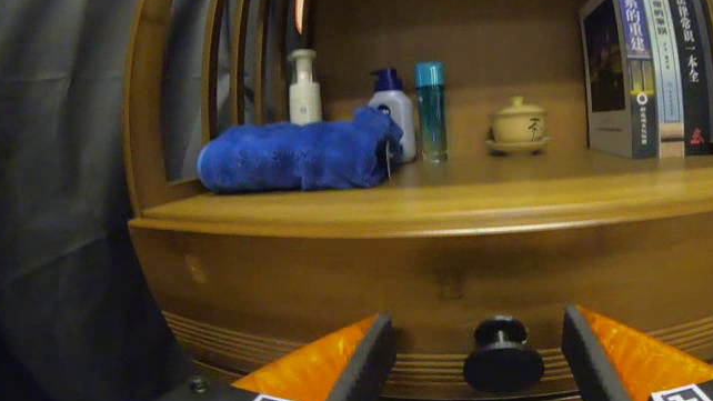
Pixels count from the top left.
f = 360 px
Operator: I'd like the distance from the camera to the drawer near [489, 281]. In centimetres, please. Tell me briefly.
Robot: It's roughly 16.9 centimeters from the lens.
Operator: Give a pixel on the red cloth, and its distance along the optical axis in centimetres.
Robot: No red cloth in view, so I can't say.
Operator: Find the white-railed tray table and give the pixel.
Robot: There isn't a white-railed tray table in this view.
